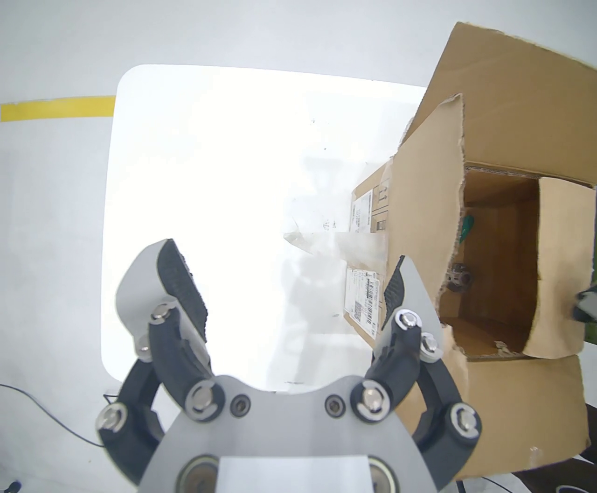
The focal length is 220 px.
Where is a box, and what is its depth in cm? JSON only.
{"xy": [500, 143], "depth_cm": 24.2}
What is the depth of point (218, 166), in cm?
39.9
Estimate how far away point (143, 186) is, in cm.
39.2
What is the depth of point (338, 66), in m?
1.01
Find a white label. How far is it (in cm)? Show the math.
Pixel: (361, 300)
Opposite edges: (361, 327), (362, 270)
Size in pixels = sqrt((362 - 361)**2 + (327 - 270)**2) = 57 px
Actual size ~ 8.2 cm
Depth = focal length * actual size / size in pixels = 220 * 8.2 / 57 = 31.6 cm
